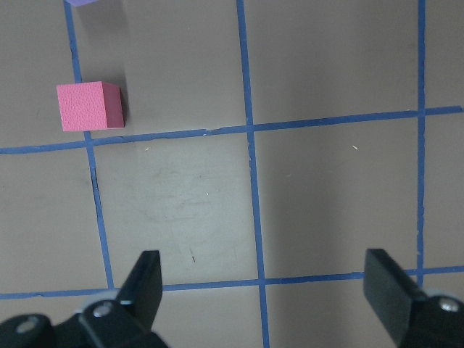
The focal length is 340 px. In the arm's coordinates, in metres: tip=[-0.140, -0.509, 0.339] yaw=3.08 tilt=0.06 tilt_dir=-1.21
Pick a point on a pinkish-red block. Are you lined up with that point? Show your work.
Pinkish-red block: pixel (90, 106)
Going straight down, the gripper lands at: (257, 164)
Offset right in the image ≈ -0.215 m
Offset up in the image ≈ 0.084 m
Image right, in the arm's axes = (cos(yaw), sin(yaw)) = (cos(3.08), sin(3.08)) = (-0.998, 0.062)
Image up, in the arm's axes = (-sin(yaw), cos(yaw)) = (-0.062, -0.998)
Move = offset right × image right + offset up × image up = -0.215 × (-0.998, 0.062) + 0.084 × (-0.062, -0.998) = (0.209, -0.097) m
New position = tip + move = (-0.140, -0.509) + (0.209, -0.097) = (0.069, -0.606) m
Distance to move = √(0.209² + (-0.097)²) = 0.230 m
Lined up (within 0.02 m)? 0.230 ≥ 0.02, so no
